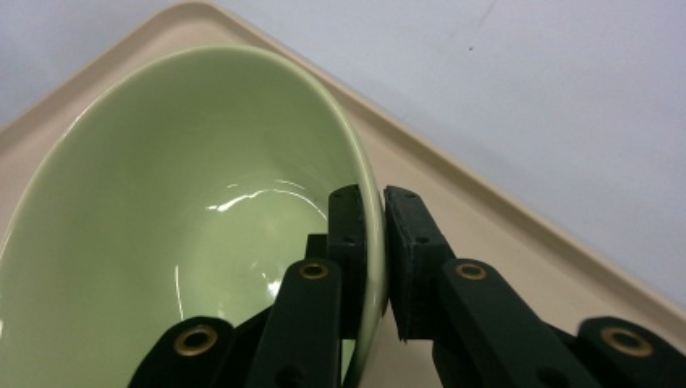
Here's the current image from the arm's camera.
Question: Is the distance from the camera to the bowl near column 177, row 210 greater than the distance to pixel column 261, row 31? Reply YES or NO.
Answer: NO.

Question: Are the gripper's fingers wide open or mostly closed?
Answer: Mostly closed, around the bowl's rim

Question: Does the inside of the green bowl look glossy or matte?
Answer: Glossy

Question: Give me the range from the camera to pixel column 110, row 152. Answer in cm.
Answer: 13.6

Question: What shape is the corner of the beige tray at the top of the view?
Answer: The tray's corner is rounded.

